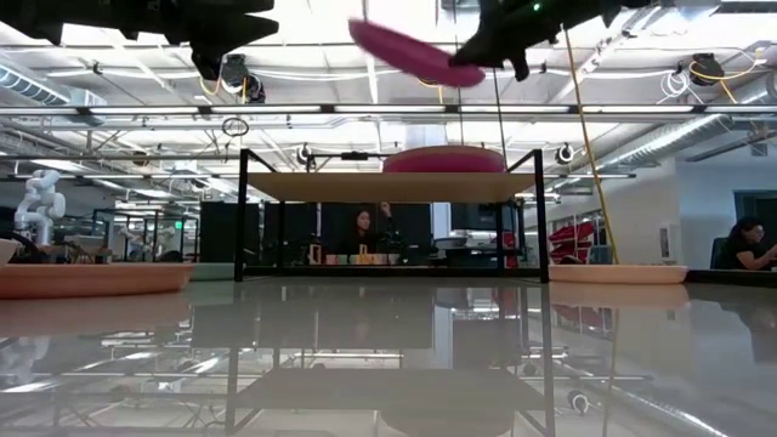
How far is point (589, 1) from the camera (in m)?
0.487
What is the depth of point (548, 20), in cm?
50.3
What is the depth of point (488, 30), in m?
0.500
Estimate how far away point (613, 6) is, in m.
0.476
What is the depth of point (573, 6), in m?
0.494
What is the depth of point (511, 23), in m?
0.525
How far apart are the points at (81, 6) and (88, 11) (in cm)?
0.5
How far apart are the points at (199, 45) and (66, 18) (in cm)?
11.2
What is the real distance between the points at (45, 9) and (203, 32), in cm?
12.9
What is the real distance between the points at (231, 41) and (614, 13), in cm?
45.6
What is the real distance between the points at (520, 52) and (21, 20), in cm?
56.5
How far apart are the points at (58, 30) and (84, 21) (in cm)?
3.1
